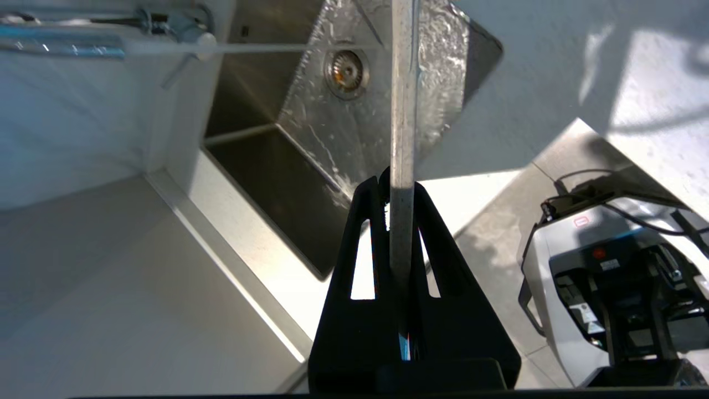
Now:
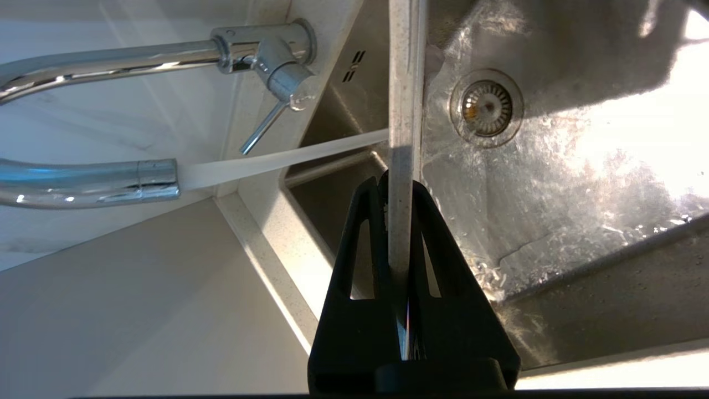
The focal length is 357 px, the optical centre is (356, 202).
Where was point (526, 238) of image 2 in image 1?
[388, 160]
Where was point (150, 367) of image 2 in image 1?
[92, 300]
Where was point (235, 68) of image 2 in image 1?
[153, 32]
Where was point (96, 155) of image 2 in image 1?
[39, 112]
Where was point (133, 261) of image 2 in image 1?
[70, 222]
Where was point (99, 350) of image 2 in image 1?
[42, 289]
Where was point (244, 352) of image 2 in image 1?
[178, 288]
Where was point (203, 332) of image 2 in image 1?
[140, 274]
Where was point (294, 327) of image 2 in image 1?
[222, 268]
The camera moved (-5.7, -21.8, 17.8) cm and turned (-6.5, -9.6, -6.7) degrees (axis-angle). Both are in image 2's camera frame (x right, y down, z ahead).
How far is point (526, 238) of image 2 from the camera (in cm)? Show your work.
Match in image 1: (388, 160)
Lens distortion: small
Without the rotation = (388, 160) rotated by (6.5, 9.6, 6.7) degrees = (458, 124)
Disparity in y = 124 − 238 = -114 px
Pixels from centre = 124 − 202 = -78 px
Depth = (focal length × move down − pixels from centre × move ahead) ÷ disparity = (357 × (-21.8) − (-78) × 17.8) ÷ (-114) = (-7782.6 − (-1388.4)) ÷ (-114) = -6394.2 ÷ (-114) = 56.1 cm
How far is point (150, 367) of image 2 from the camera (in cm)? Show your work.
Match in image 1: (92, 300)
Lens distortion: small
Without the rotation = (92, 300) rotated by (6.5, 9.6, 6.7) degrees = (173, 226)
Disparity in y = 226 − 367 = -141 px
Pixels from centre = 226 − 202 = 24 px
Depth = (focal length × move down − pixels from centre × move ahead) ÷ disparity = (357 × (-21.8) − 24 × 17.8) ÷ (-141) = (-7782.6 − 427.2) ÷ (-141) = -8209.8 ÷ (-141) = 58.2 cm
